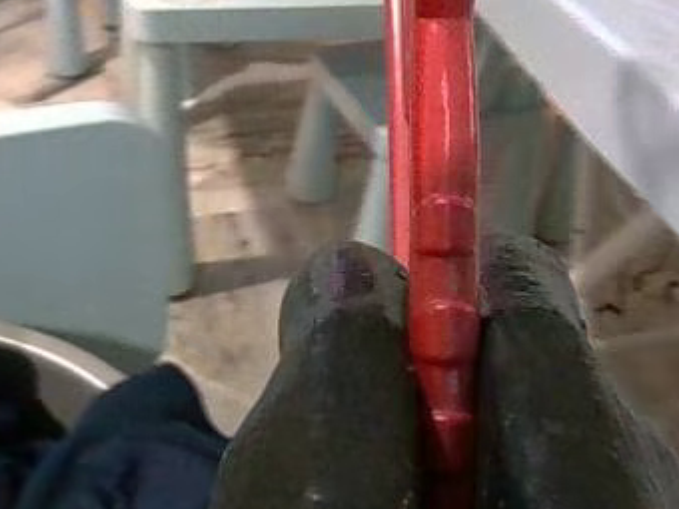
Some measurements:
> Which is farther away in this picture, point (72, 504) or point (346, 68)?
point (346, 68)
> the depth at point (90, 502)? Measure in inches.
11.1 inches
> Could you figure out which of point (654, 114) and point (652, 464) is farther away?
point (654, 114)
> Give me the range from the camera to point (372, 308). Measure in inches.
3.0 inches
> i need the depth for point (412, 354)
Measure in inches.
2.8 inches
> What's the straight distance from point (372, 308) over to point (72, 504)? Measure in inches.
9.5 inches
